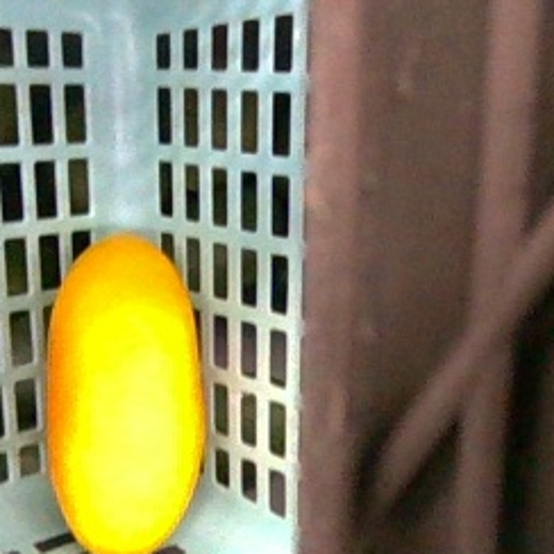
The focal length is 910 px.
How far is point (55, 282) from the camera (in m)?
0.324
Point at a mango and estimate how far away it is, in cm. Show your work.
Position in the image: (123, 398)
Opposite edges: (45, 404), (203, 394)
Size in the image = sqrt((203 - 45)**2 + (404 - 394)**2) = 158 px
True size ~ 5.2 cm
Depth = focal length * true size / size in the image = 910 * 5.2 / 158 = 29.9 cm
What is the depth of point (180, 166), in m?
0.308
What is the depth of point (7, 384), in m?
0.314
